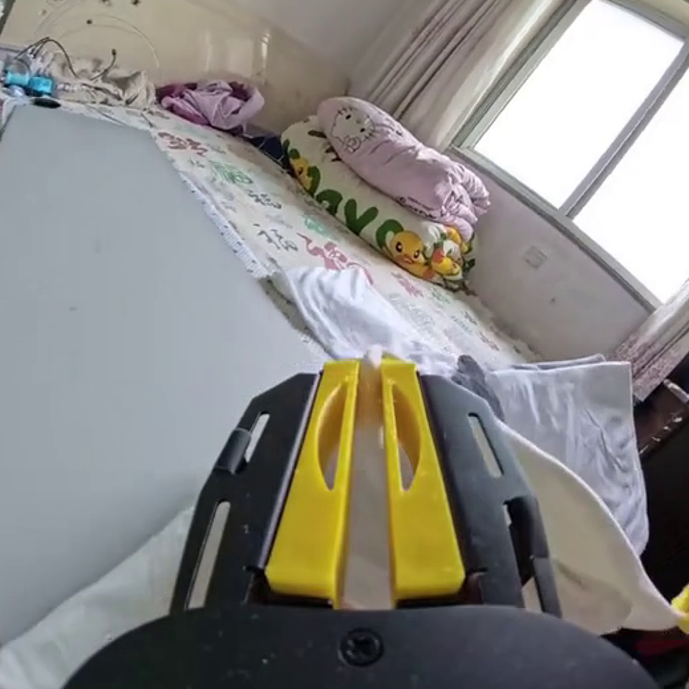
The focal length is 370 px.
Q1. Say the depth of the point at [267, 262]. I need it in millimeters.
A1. The point at [267, 262] sits 741 mm from the camera.

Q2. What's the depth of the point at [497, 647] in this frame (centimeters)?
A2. The point at [497, 647] sits 4.1 cm from the camera.

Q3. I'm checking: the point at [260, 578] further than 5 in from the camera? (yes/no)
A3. no

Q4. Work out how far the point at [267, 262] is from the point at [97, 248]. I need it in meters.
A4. The Euclidean distance from the point at [267, 262] to the point at [97, 248] measures 0.346 m.

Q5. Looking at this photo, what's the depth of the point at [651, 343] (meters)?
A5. The point at [651, 343] has a depth from the camera of 1.165 m.

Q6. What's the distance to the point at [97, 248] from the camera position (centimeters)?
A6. The point at [97, 248] is at a depth of 45.7 cm.

